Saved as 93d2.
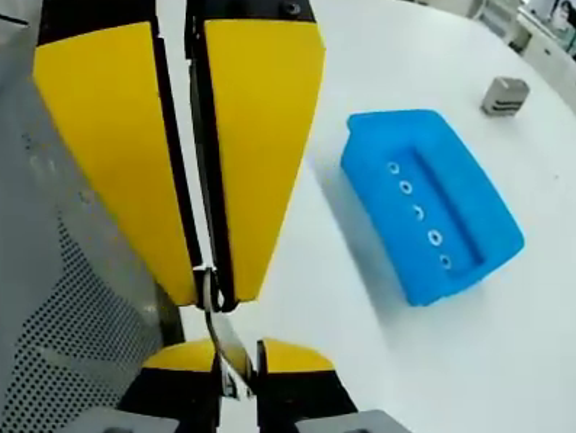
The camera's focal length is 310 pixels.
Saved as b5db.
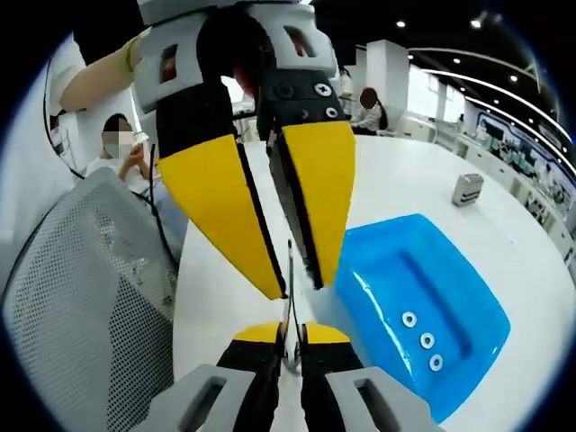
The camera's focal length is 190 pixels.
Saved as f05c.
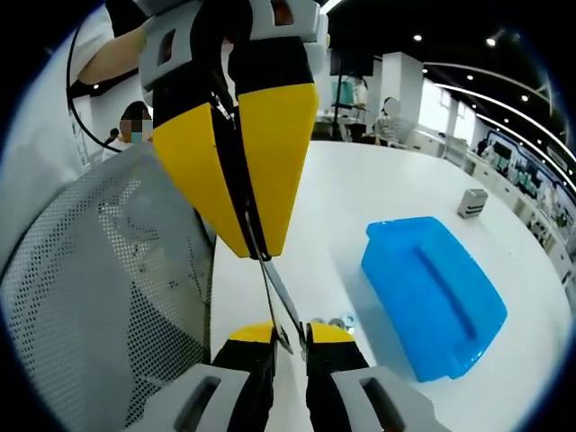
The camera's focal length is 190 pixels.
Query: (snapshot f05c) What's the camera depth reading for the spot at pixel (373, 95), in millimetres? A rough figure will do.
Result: 3304
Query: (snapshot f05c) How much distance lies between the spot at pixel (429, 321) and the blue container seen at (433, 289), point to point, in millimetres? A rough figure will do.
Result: 97
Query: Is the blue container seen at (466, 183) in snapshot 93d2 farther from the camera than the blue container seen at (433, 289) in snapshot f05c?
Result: Yes.
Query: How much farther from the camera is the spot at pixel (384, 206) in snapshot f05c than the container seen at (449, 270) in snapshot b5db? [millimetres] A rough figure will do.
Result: 174
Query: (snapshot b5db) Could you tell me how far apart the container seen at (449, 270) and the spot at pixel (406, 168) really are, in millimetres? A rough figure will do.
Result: 381
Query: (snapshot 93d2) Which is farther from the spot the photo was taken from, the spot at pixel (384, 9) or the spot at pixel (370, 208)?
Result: spot at pixel (384, 9)
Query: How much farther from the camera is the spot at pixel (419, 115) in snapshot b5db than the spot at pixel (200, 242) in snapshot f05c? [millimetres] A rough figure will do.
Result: 3187
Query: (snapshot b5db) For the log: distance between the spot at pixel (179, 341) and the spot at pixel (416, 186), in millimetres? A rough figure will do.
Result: 468
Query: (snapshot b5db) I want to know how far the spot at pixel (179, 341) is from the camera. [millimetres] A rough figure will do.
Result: 130
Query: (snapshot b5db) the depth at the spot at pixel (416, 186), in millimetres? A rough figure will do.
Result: 336
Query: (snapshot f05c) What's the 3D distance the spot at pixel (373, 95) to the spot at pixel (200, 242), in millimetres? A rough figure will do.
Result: 4897
